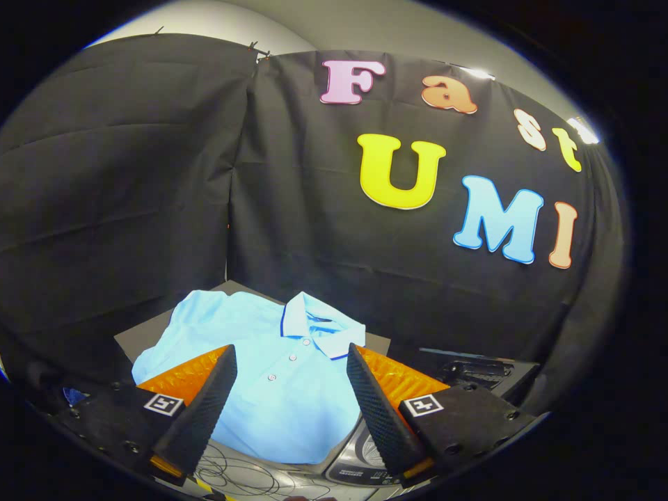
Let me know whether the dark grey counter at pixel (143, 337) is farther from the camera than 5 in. yes
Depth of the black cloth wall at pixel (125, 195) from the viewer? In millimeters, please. Its depth is about 491 mm.
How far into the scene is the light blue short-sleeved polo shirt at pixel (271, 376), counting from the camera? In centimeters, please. That's 22.9 cm.
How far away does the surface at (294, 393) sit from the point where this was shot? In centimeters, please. 20.7 cm from the camera.
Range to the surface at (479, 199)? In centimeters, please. 72.4 cm, roughly.
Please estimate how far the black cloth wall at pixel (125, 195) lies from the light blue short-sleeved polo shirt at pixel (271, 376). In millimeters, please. Around 766 mm.
